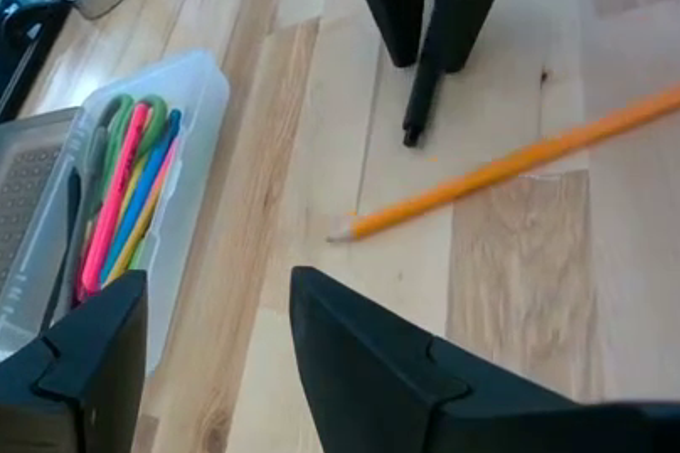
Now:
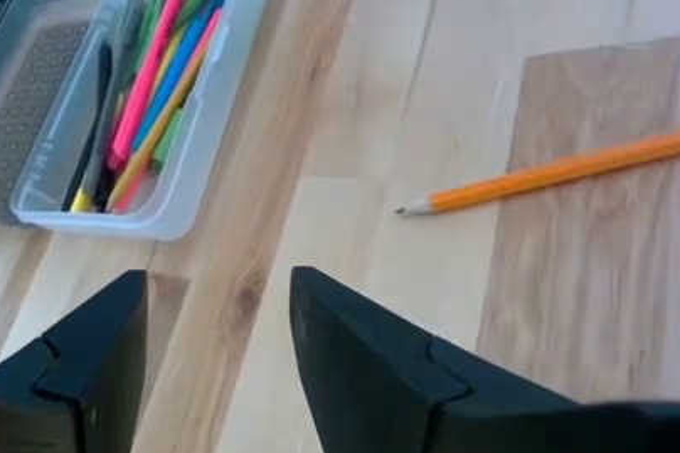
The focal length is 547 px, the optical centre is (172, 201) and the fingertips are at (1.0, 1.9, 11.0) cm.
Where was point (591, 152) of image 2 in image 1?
[522, 287]
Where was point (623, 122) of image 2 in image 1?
[548, 254]
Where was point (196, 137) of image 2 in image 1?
[156, 272]
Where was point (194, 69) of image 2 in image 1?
[154, 200]
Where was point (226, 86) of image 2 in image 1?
[184, 217]
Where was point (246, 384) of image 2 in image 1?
out of view
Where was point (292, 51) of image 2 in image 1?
[246, 177]
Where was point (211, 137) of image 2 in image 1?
[172, 273]
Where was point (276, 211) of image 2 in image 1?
[238, 345]
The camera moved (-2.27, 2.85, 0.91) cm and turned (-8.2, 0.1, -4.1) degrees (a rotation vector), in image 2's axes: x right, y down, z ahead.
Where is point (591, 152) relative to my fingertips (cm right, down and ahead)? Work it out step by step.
In image 1: (522, 287)
Lens distortion: small
Corrected for the turn = (522, 287) rotated by (8.2, -0.1, 4.1) degrees = (511, 232)
Disparity in x = 511 - 591 = -80 px
Pixels from centre = 511 - 172 = 339 px
Depth = (focal length * move right - pixels from centre * move ahead) / disparity = (547 * (-2.27) - 339 * 0.91) / (-80) = (-1241.69 - 308.49) / (-80) = -1550.18 / (-80) = 19.4 cm
Right of the camera ~ 15.1 cm
Down from the camera ~ -1.7 cm
Offset = (right, down, depth) - fingertips = (15.1, -1.7, 19.4) - (1.0, 1.9, 11.0) = (14.1, -3.6, 8.4) cm
Between the fingers? no
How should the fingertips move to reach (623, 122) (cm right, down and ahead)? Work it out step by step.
In image 1: (548, 254)
Lens distortion: small
Corrected for the turn = (548, 254) rotated by (8.2, -0.1, 4.1) degrees = (542, 202)
Disparity in x = 542 - 623 = -81 px
Pixels from centre = 542 - 172 = 370 px
Depth = (focal length * move right - pixels from centre * move ahead) / disparity = (547 * (-2.27) - 370 * 0.91) / (-81) = (-1241.69 - 336.7) / (-81) = -1578.39 / (-81) = 19.5 cm
Right of the camera ~ 16.3 cm
Down from the camera ~ -2.9 cm
Offset = (right, down, depth) - fingertips = (16.3, -2.9, 19.5) - (1.0, 1.9, 11.0) = (15.3, -4.8, 8.5) cm
Between the fingers? no
